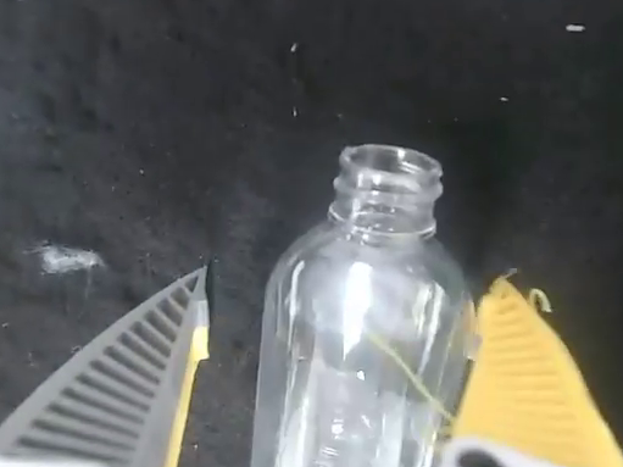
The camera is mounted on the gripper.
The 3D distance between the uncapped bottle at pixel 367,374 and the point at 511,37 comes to 76 millimeters.
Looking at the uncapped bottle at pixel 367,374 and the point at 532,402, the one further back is the uncapped bottle at pixel 367,374.
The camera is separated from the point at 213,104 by 126 millimeters.
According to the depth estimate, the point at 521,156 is 128 millimeters from the camera.
